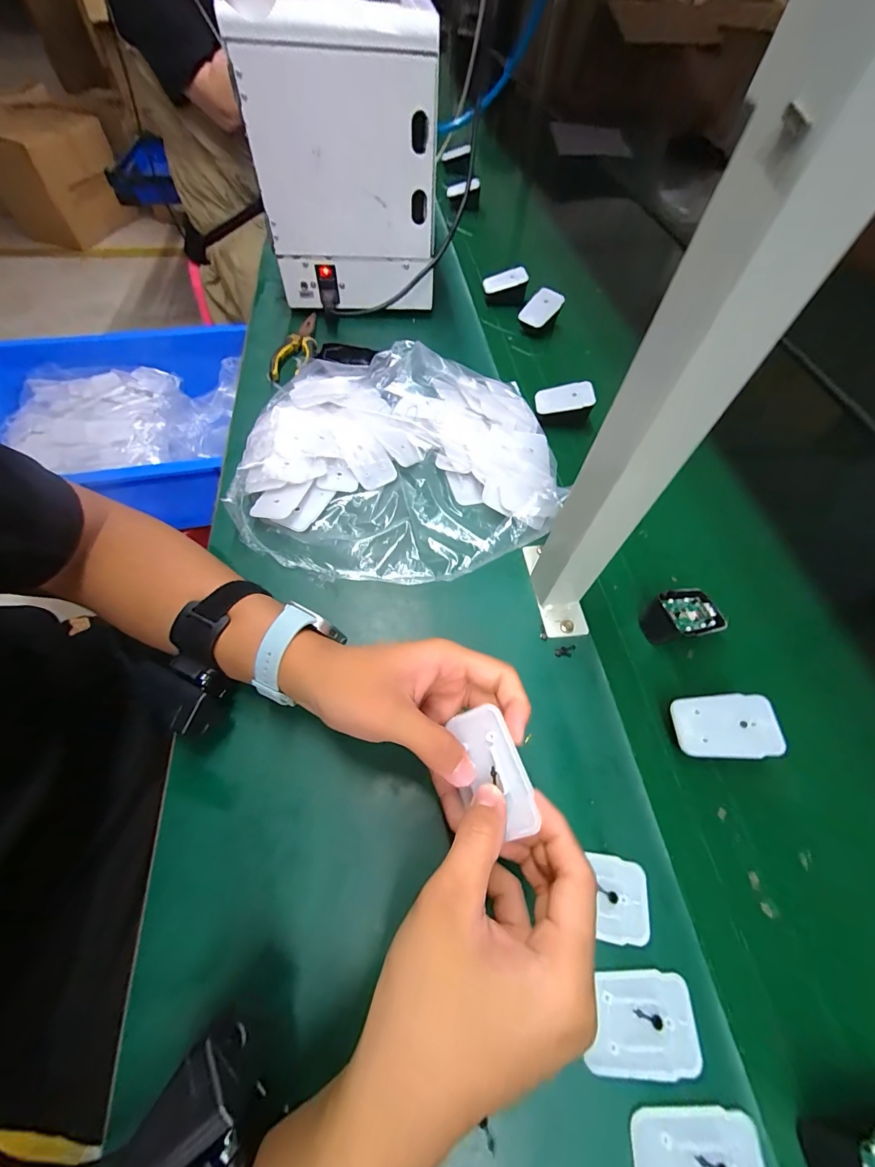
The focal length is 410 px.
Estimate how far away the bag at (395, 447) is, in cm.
43.5
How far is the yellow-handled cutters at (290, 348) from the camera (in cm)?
55.8
